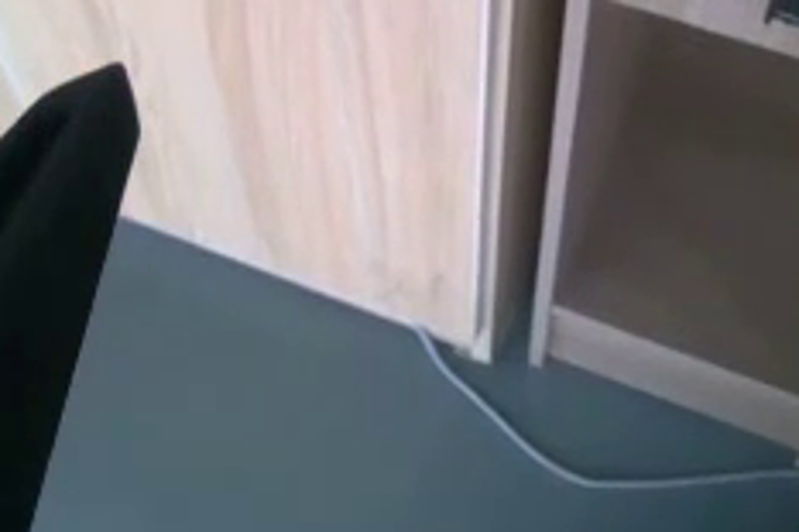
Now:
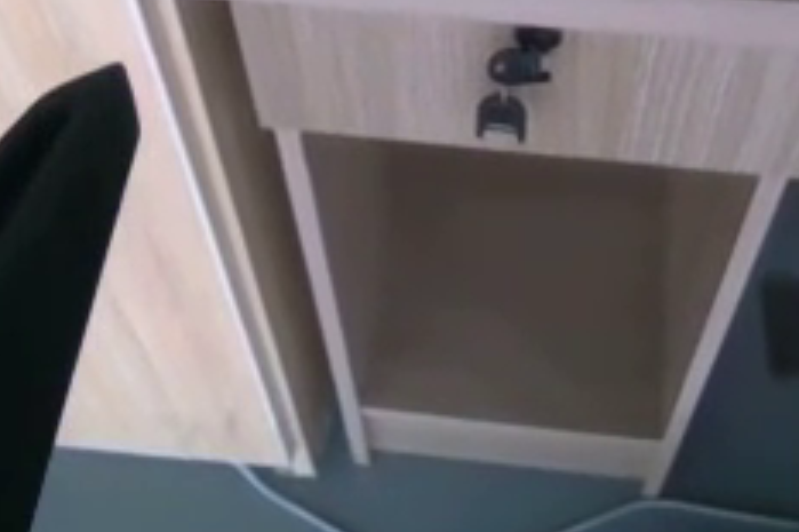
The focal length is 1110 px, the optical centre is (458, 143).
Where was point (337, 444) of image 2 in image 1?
[519, 339]
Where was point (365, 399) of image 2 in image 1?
[558, 299]
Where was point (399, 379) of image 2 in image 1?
[594, 288]
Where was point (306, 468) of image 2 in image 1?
[484, 354]
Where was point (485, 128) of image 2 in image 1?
[773, 16]
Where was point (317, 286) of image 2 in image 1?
[553, 165]
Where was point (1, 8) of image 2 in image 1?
out of view
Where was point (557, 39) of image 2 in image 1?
out of view
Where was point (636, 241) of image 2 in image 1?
out of view
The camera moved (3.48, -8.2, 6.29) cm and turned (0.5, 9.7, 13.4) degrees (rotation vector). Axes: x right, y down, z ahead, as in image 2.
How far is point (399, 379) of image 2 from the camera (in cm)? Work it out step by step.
In image 1: (594, 288)
Lens distortion: small
Without the rotation = (594, 288) rotated by (-0.5, -9.7, -13.4) degrees = (438, 283)
Parallax in y = 283 - 379 = -96 px
Pixels from centre = 283 - 143 = 140 px
Depth = (focal length * move down - pixels from centre * move ahead) / parallax = (1110 * (-8.2) - 140 * 6.29) / (-96) = (-9102 - 880.6) / (-96) = -9982.6 / (-96) = 104.0 cm
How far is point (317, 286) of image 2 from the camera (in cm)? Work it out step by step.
In image 1: (553, 165)
Lens distortion: small
Without the rotation = (553, 165) rotated by (-0.5, -9.7, -13.4) degrees = (370, 174)
Parallax in y = 174 - 286 = -112 px
Pixels from centre = 174 - 143 = 31 px
Depth = (focal length * move down - pixels from centre * move ahead) / parallax = (1110 * (-8.2) - 31 * 6.29) / (-112) = (-9102 - 194.99) / (-112) = -9296.99 / (-112) = 83.0 cm
